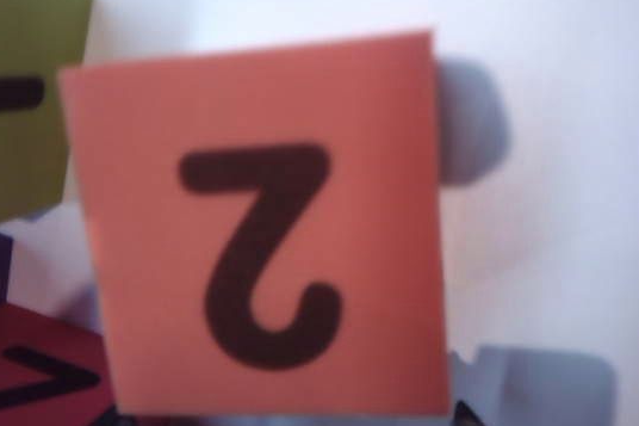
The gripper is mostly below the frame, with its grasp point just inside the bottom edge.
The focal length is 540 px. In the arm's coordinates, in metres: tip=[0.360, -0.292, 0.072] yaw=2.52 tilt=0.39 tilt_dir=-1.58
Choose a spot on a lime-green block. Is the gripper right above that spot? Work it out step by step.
Lime-green block: pixel (5, 94)
Spot straight below the gripper: (339, 335)
Offset right in the image ≈ -0.059 m
Offset up in the image ≈ 0.055 m
Image right, in the arm's axes = (cos(yaw), sin(yaw)) = (cos(2.52), sin(2.52)) = (-0.813, 0.582)
Image up, in the arm's axes = (-sin(yaw), cos(yaw)) = (-0.582, -0.813)
Move = offset right · image right + offset up · image up = -0.059 · (-0.813, 0.582) + 0.055 · (-0.582, -0.813) = (0.016, -0.079) m
Goal = tip + move = (0.360, -0.292) + (0.016, -0.079) = (0.376, -0.371) m
Distance to move = √(0.016² + (-0.079)²) = 0.081 m
Lined up (within 0.02 m)? 0.081 ≥ 0.02, so no
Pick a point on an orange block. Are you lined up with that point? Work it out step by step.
Orange block: pixel (262, 227)
Spot straight below the gripper: (339, 335)
Offset right in the image ≈ 0.001 m
Offset up in the image ≈ 0.039 m
Image right, in the arm's axes = (cos(yaw), sin(yaw)) = (cos(2.52), sin(2.52)) = (-0.813, 0.582)
Image up, in the arm's axes = (-sin(yaw), cos(yaw)) = (-0.582, -0.813)
Move = offset right · image right + offset up · image up = 0.001 · (-0.813, 0.582) + 0.039 · (-0.582, -0.813) = (-0.024, -0.031) m
Goal = tip + move = (0.360, -0.292) + (-0.024, -0.031) = (0.336, -0.323) m
Distance to move = √((-0.024)² + (-0.031)²) = 0.039 m
Lined up (within 0.02 m)? 0.039 ≥ 0.02, so no
